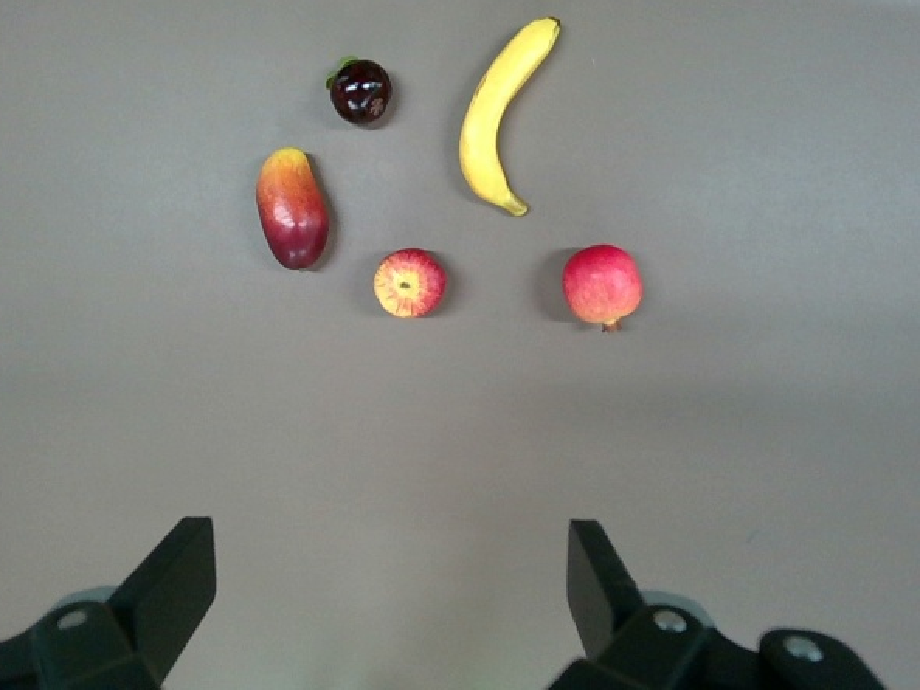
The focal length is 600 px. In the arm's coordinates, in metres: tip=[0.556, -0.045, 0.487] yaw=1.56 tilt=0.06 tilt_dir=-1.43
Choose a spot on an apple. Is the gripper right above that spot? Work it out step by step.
Apple: at (411, 279)
Where the gripper would land: (448, 337)
Error right in the image ≈ -0.032 m
Error up in the image ≈ 0.065 m
Image right, in the arm's axes = (cos(yaw), sin(yaw)) = (cos(1.56), sin(1.56)) = (0.011, 1.000)
Image up, in the arm's axes = (-sin(yaw), cos(yaw)) = (-1.000, 0.011)
Move = error right × image right + error up × image up = -0.032 × (0.011, 1.000) + 0.065 × (-1.000, 0.011) = (-0.065, -0.031) m
New position = tip + move = (0.556, -0.045) + (-0.065, -0.031) = (0.491, -0.076) m
Distance to move = √((-0.065)² + (-0.031)²) = 0.072 m
Lined up (within 0.02 m)? 0.072 ≥ 0.02, so no
